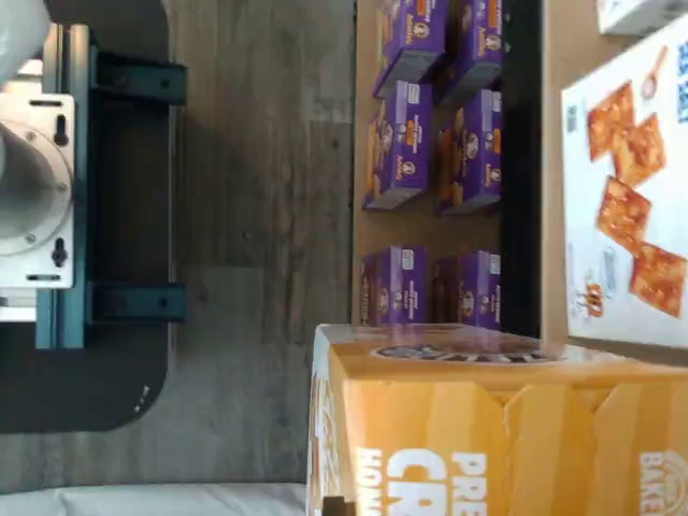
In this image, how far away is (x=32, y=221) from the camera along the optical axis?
60.7 cm

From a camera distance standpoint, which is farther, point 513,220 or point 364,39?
point 364,39

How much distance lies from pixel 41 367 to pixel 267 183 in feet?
1.63

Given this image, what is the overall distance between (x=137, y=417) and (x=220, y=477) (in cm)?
36.9

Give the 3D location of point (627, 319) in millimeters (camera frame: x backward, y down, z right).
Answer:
(-317, 24, 133)

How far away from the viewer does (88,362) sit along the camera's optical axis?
2.279 feet

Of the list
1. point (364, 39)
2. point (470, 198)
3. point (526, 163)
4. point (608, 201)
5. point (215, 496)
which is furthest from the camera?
point (364, 39)

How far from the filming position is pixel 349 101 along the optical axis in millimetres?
1110

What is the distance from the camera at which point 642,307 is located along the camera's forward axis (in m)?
0.30

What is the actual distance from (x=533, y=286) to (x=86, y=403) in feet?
1.67

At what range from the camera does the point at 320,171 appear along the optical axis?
1093 millimetres

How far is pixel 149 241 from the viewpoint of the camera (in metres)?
0.72

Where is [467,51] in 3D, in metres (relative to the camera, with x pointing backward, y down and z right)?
(-0.901, -0.302, 0.158)

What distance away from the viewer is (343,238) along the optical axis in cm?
109.2

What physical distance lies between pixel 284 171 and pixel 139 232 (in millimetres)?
401

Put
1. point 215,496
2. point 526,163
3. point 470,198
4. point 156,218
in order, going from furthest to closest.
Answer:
point 215,496 → point 470,198 → point 156,218 → point 526,163

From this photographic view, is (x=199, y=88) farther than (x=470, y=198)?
Yes

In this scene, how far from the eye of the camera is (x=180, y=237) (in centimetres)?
104.3

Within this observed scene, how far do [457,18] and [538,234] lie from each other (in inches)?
25.63

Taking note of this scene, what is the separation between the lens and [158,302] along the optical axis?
2.253 feet

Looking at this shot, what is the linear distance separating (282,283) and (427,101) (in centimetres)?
39.3

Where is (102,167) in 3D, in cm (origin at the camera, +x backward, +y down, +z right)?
(-71.5, -11.2, -27.5)

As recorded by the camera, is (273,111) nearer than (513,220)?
No
